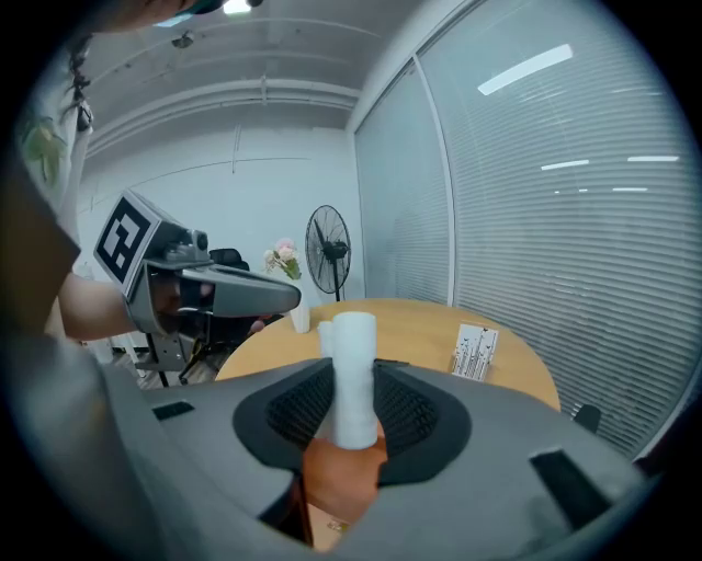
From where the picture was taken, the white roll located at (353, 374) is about 103 mm away.
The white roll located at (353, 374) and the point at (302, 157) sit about 2212 mm from each other.
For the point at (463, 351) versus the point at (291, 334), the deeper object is the point at (291, 334).
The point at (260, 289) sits 127 mm from the camera.
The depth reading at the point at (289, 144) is 1590 mm.
